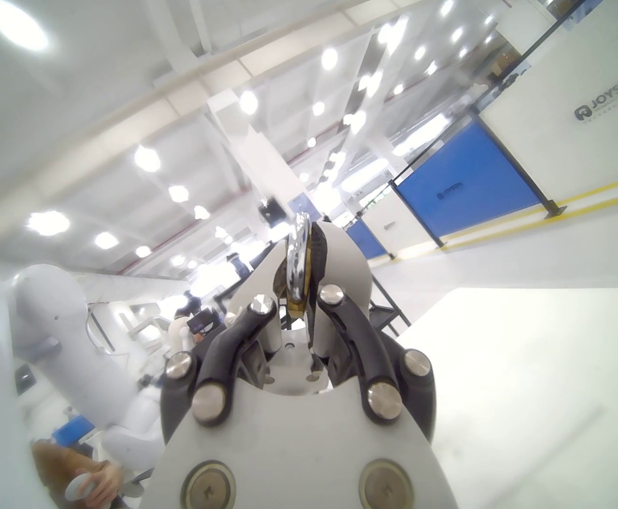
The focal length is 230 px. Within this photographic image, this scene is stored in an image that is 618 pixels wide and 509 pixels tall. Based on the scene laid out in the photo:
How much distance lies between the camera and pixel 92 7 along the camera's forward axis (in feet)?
7.213

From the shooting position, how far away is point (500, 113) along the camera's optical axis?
168.7cm

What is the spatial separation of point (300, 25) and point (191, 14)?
1.850 m

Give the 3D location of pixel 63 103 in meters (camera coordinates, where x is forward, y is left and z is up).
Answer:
(2.768, 3.165, 1.850)

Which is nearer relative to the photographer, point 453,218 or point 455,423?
point 455,423

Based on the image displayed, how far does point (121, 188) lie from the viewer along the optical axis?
13.608 ft

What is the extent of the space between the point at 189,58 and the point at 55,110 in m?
1.928

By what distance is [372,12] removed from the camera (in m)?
3.958

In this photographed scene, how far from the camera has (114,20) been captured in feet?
8.020

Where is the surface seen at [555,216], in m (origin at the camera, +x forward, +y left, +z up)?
(1.717, -2.016, 0.217)

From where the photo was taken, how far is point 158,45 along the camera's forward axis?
2981 mm

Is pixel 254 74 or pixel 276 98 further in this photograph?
pixel 276 98

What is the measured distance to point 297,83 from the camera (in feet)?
14.735

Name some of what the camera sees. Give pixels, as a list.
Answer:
- lock (296, 270)

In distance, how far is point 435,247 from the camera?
10.412ft

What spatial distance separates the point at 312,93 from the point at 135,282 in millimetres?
6710

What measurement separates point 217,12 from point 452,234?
14.314 feet

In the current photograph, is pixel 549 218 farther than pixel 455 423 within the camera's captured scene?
Yes
